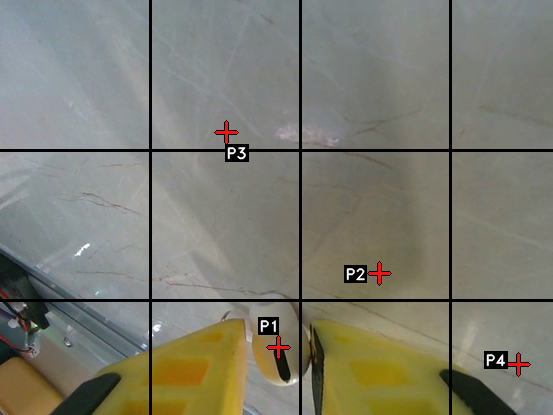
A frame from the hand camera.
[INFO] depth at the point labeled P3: 7.3cm
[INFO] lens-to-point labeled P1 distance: 8.8cm
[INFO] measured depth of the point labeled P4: 6.4cm
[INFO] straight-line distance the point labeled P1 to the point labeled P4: 5.2cm
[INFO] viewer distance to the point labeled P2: 7.0cm
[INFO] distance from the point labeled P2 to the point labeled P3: 4.4cm
